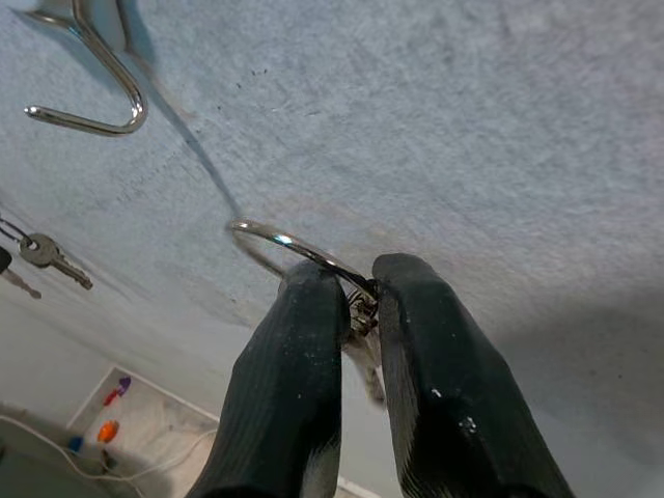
(1) What's the z-distance of pixel [395, 221] from the camera, in centimetres? Format: JSON
Solution: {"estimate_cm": 10.0}
(2) Tell me the distance from the camera to pixel [340, 289]. I need it in centimetres. Format: JSON
Solution: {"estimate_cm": 9.6}
(3) quick check: pixel [315, 361] or pixel [107, 220] closer to cam? Format: JSON
Solution: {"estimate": "pixel [315, 361]"}
(4) Report the depth value at pixel [491, 133]. I need it in centimetres. Format: JSON
Solution: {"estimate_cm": 7.0}
(5) How far into the scene is pixel [526, 35], counting from the camera, in centimetres? Format: JSON
Solution: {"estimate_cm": 5.6}
(6) Could you estimate how far pixel [597, 19] is from the camera, in centimetres? Format: JSON
Solution: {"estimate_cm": 5.2}
